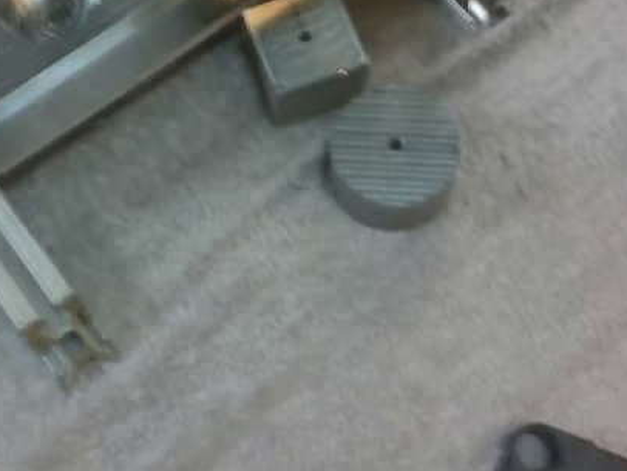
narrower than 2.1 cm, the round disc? no
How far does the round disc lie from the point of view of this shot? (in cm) The depth is 35.7 cm.
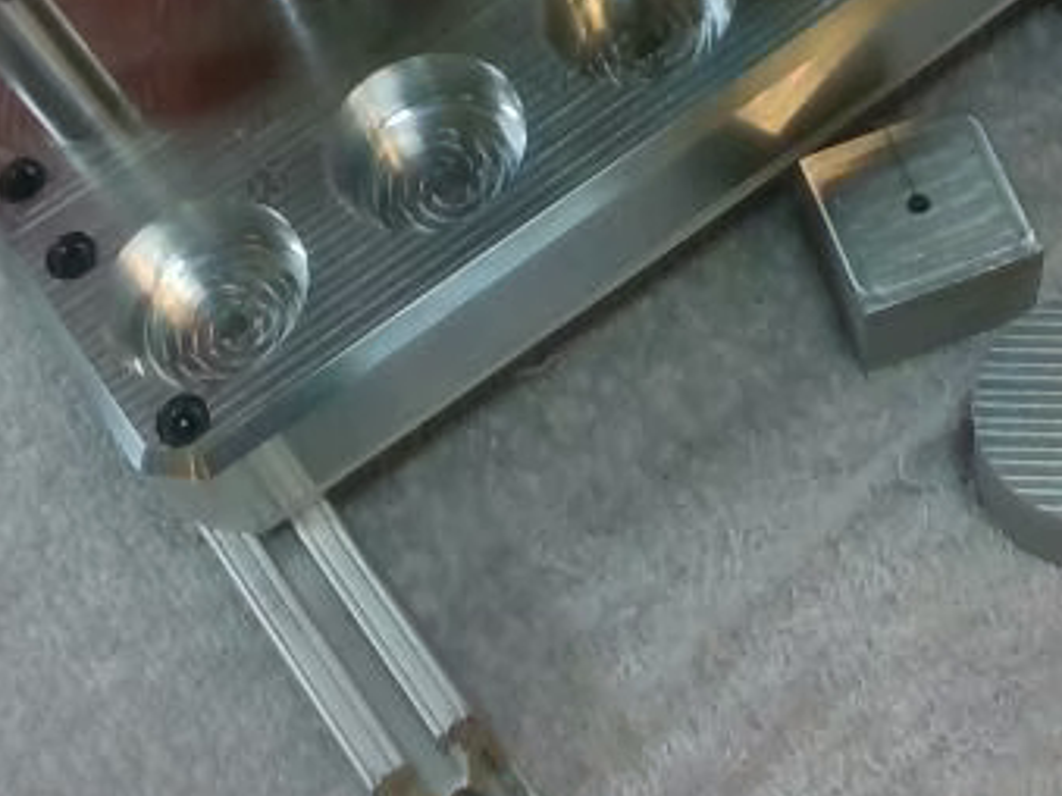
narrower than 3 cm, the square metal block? no
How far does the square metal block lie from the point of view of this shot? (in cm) The depth is 39.2 cm.
